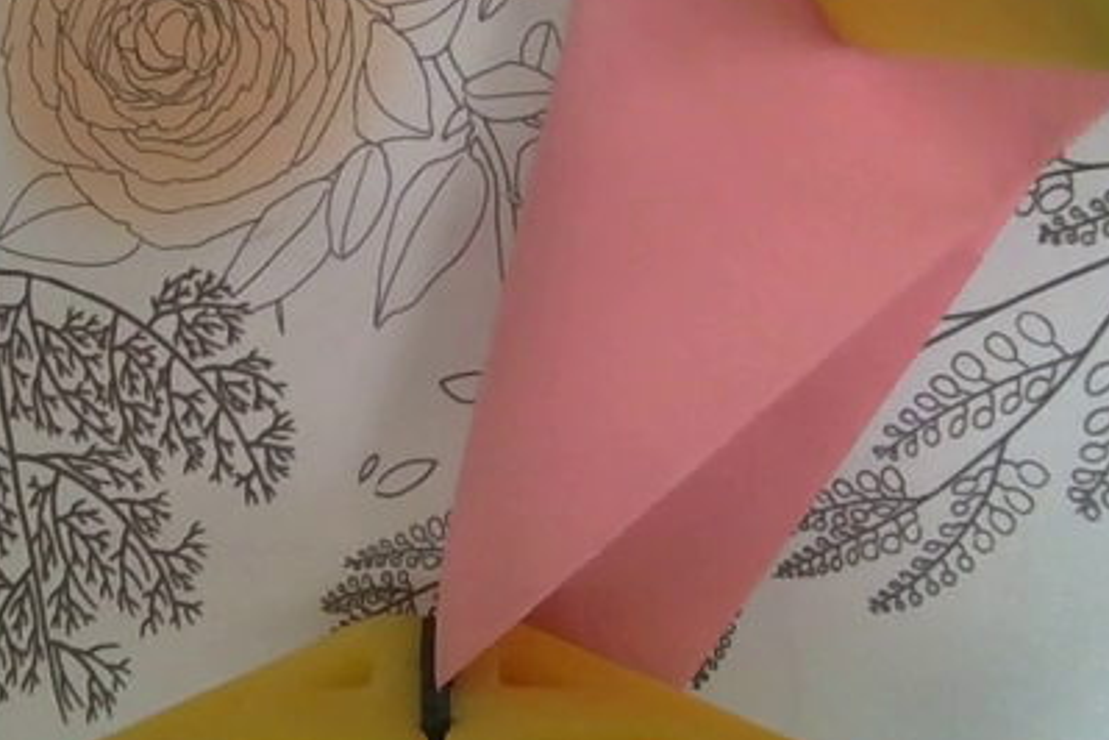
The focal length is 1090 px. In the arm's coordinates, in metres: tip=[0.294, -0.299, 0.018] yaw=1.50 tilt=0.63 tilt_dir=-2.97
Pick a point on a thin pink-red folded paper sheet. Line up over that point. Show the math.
Thin pink-red folded paper sheet: pixel (712, 326)
Spot straight below the gripper: (442, 660)
Error right in the picture ≈ 0.024 m
Error up in the picture ≈ 0.028 m
Picture right, in the arm's axes = (cos(yaw), sin(yaw)) = (cos(1.50), sin(1.50)) = (0.071, 0.997)
Picture up, in the arm's axes = (-sin(yaw), cos(yaw)) = (-0.997, 0.071)
Move = error right * picture right + error up * picture up = 0.024 * (0.071, 0.997) + 0.028 * (-0.997, 0.071) = (-0.026, 0.026) m
New position = tip + move = (0.294, -0.299) + (-0.026, 0.026) = (0.268, -0.273) m
Distance to move = sqrt((-0.026)^2 + 0.026^2) = 0.037 m
Lined up before the move (within 0.02 m)? 0.037 >= 0.02, so no
